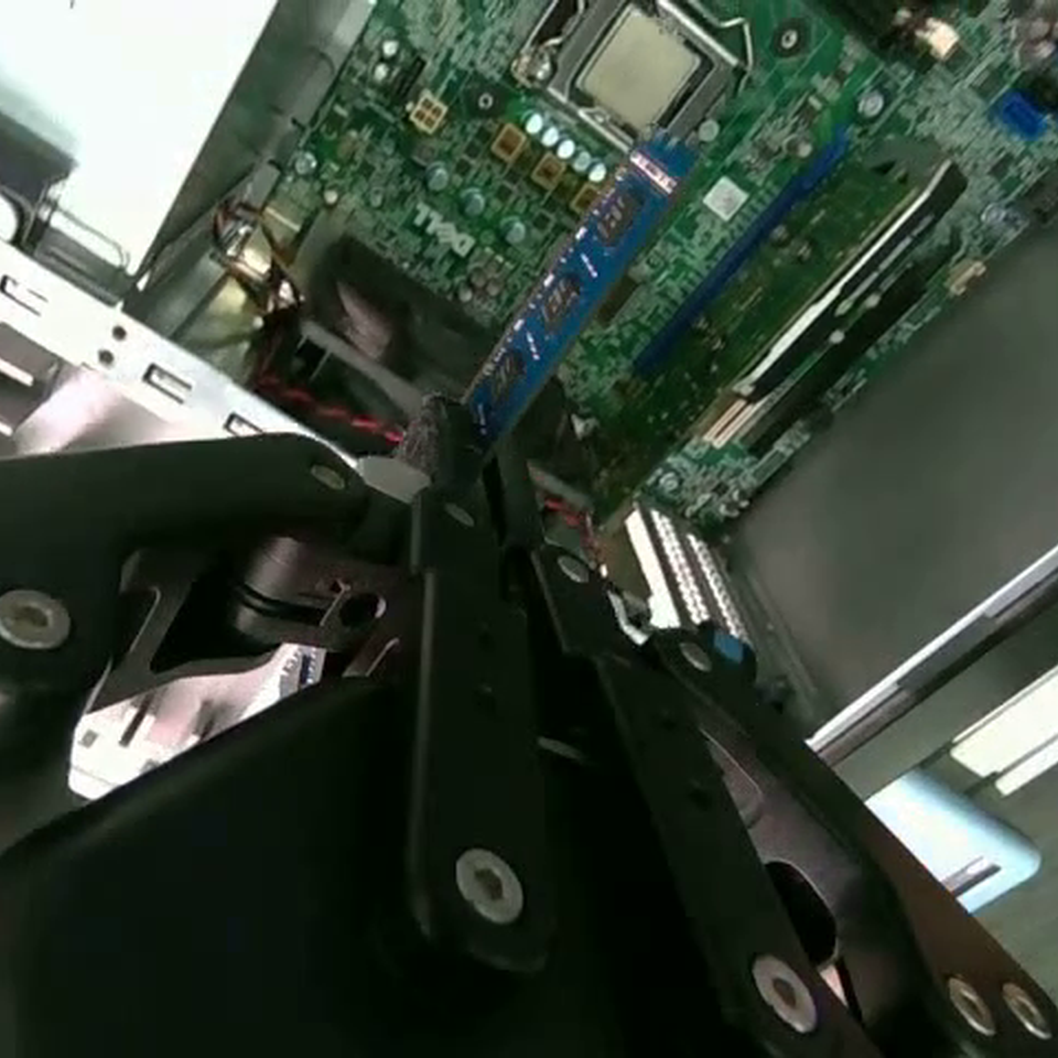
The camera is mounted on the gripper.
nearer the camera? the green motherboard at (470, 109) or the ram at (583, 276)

the ram

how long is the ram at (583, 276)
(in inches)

2.2 in

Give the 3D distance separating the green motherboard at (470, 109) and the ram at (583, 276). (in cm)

20.1 cm

